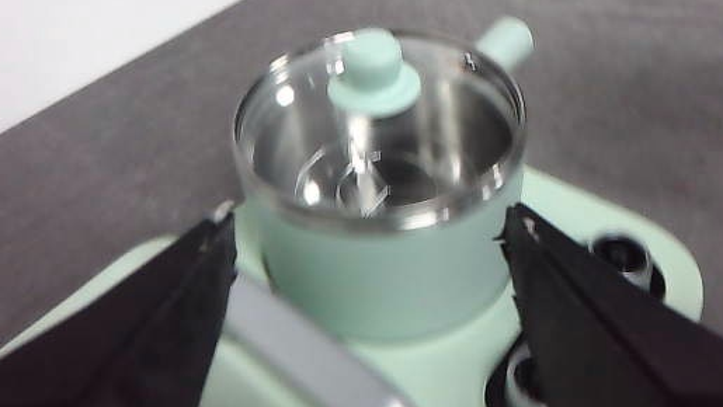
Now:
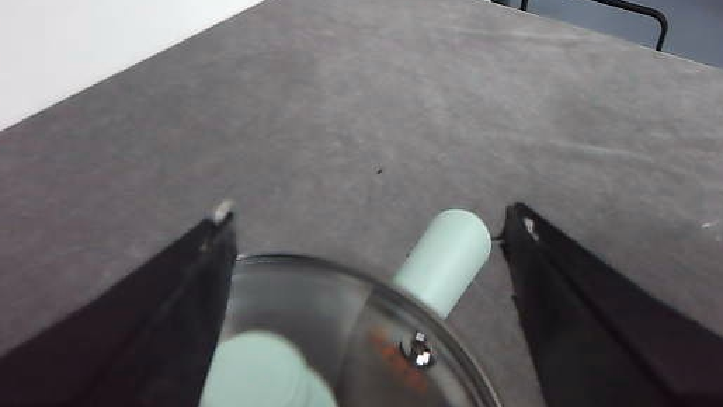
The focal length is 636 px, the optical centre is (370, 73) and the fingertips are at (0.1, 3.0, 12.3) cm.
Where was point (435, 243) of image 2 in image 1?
[496, 30]
